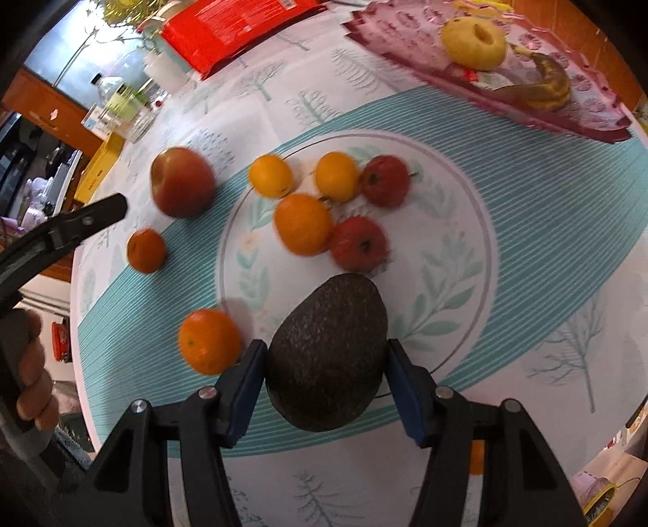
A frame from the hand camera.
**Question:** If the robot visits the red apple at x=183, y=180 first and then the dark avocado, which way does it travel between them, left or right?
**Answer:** right

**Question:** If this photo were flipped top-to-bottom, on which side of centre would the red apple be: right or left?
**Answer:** left

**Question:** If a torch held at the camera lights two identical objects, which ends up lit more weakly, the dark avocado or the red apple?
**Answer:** the red apple

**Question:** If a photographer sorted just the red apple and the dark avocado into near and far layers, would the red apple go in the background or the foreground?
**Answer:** the background

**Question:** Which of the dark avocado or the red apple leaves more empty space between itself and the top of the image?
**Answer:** the dark avocado

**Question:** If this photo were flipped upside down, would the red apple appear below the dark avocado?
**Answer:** yes

